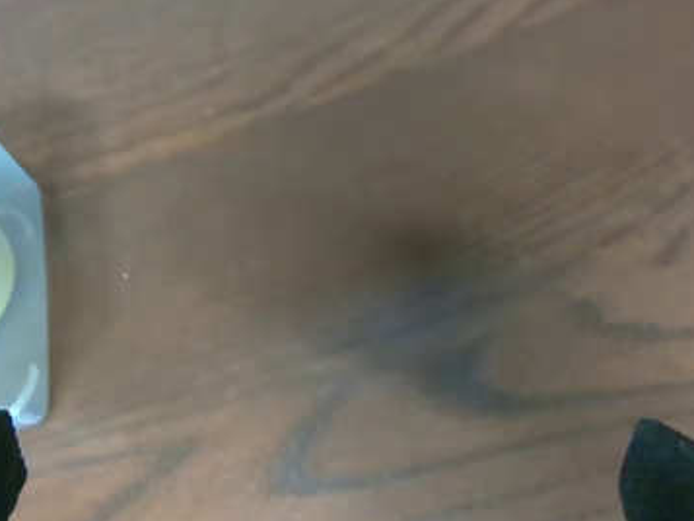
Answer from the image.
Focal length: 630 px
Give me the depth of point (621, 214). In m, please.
approx. 0.346 metres

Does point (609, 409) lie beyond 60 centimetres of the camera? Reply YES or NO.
NO

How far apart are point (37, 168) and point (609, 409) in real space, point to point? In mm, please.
approx. 375 millimetres

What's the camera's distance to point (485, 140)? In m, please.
approx. 0.377 metres

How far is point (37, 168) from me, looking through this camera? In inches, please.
approx. 16.3 inches

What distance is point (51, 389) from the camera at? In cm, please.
approx. 35.1 centimetres

